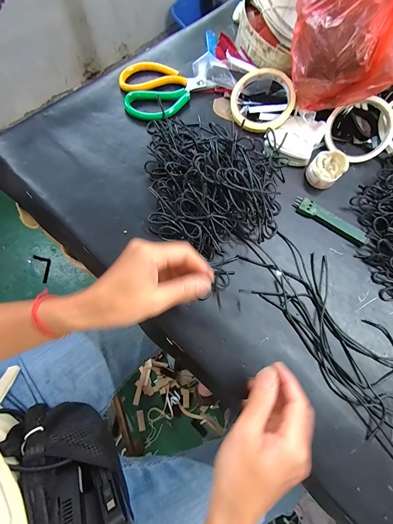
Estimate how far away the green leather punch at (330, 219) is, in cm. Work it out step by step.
Edges: (294, 201), (367, 241)
True size ≈ 11.6 cm
Size in pixels = √((367 - 294)² + (241 - 201)²) = 83 px
Focal length ≈ 260 px
Distance = focal length · true size / size in pixels = 260 · 11.6 / 83 = 36.3 cm
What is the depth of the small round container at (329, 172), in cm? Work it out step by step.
Edges: (310, 185), (343, 153)
True size ≈ 6.6 cm
Size in pixels = √((343 - 310)² + (185 - 153)²) = 46 px
Distance = focal length · true size / size in pixels = 260 · 6.6 / 46 = 37.3 cm
